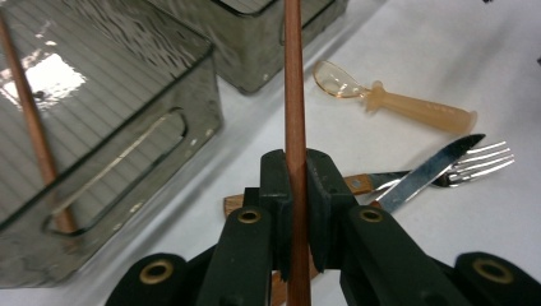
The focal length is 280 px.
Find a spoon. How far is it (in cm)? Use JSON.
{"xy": [448, 117], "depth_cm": 20.8}
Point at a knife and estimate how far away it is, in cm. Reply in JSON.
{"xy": [420, 177], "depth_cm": 19.2}
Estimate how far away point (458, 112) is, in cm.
20.8
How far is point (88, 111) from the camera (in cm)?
21.2
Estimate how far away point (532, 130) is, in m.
0.22
